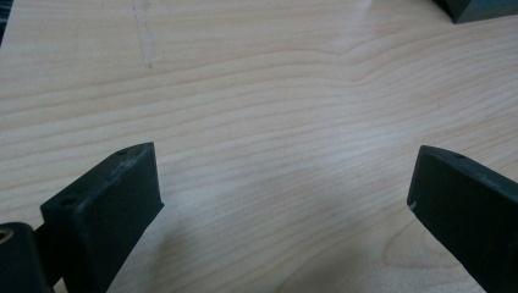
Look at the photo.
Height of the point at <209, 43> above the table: 0.000 metres
